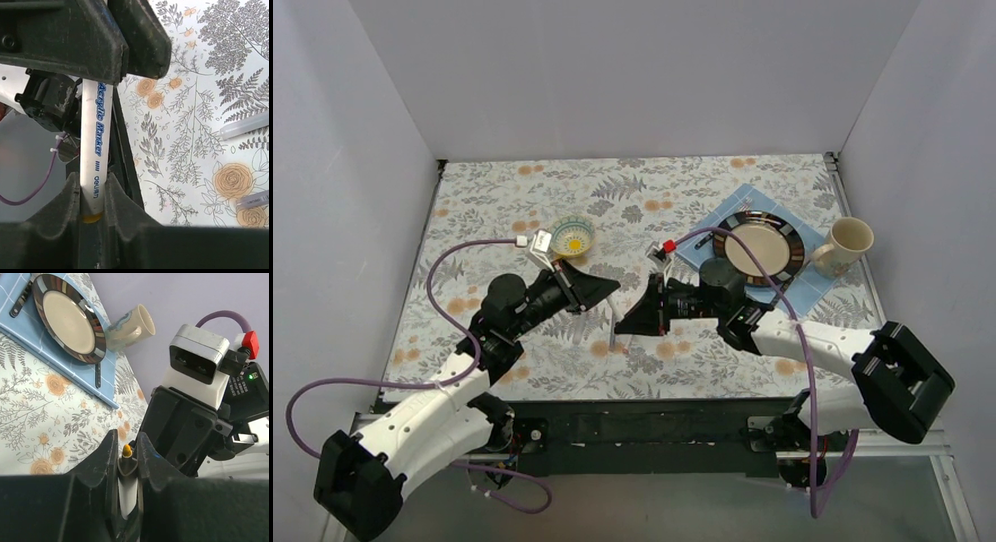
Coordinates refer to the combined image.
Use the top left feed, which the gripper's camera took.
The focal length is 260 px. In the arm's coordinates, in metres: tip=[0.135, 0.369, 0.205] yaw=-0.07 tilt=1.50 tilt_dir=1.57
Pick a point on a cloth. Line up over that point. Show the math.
Cloth: at (188, 126)
Spot straight below the gripper: (217, 239)
Gap right in the image ~ 0.000 m
Gap up in the image ~ 0.145 m
Image right, in the arm's axes = (cos(yaw), sin(yaw)) = (cos(-0.07), sin(-0.07)) = (0.998, -0.070)
Image up, in the arm's axes = (-sin(yaw), cos(yaw)) = (0.070, 0.998)
Move = gap right * image right + gap up * image up = 0.000 * (0.998, -0.070) + 0.145 * (0.070, 0.998) = (0.010, 0.145) m
Target = tip + move = (0.135, 0.369) + (0.010, 0.145) = (0.145, 0.514) m
Distance to move = sqrt(0.010**2 + 0.145**2) = 0.145 m
Lined up before moving (within 0.02 m)? 0.145 >= 0.02, so no
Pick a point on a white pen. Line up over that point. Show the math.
White pen: at (95, 136)
Spot straight below the gripper: (217, 239)
Gap right in the image ~ 0.027 m (measured in the arm's xy plane; from this camera angle, the point appears left of the landing spot)
Gap up in the image ~ 0.002 m
Image right, in the arm's axes = (cos(yaw), sin(yaw)) = (cos(-0.07), sin(-0.07)) = (0.998, -0.070)
Image up, in the arm's axes = (-sin(yaw), cos(yaw)) = (0.070, 0.998)
Move = gap right * image right + gap up * image up = 0.027 * (0.998, -0.070) + 0.002 * (0.070, 0.998) = (0.027, 0.000) m
Target = tip + move = (0.135, 0.369) + (0.027, 0.000) = (0.162, 0.369) m
Distance to move = sqrt(0.027**2 + 0.000**2) = 0.027 m
Lined up before moving (within 0.02 m)? 0.027 >= 0.02, so no
